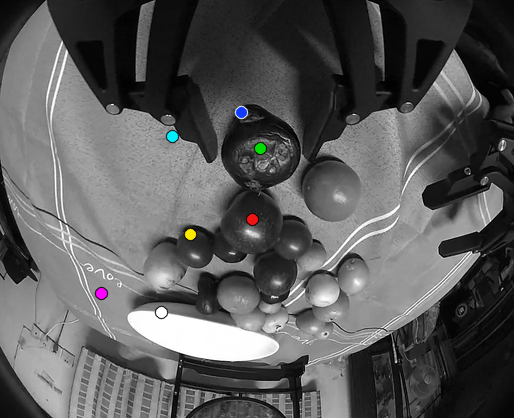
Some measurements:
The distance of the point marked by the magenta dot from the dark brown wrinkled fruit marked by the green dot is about 357 millimetres.
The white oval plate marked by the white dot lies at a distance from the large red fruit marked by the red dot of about 179 millimetres.
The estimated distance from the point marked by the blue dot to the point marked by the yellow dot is 99 millimetres.
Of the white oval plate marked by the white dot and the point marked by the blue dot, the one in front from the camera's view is the point marked by the blue dot.
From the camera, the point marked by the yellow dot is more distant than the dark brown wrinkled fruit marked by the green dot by 51 millimetres.
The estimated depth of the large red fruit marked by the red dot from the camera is 117 millimetres.
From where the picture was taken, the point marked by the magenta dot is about 238 millimetres away.
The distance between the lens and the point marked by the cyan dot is 112 millimetres.
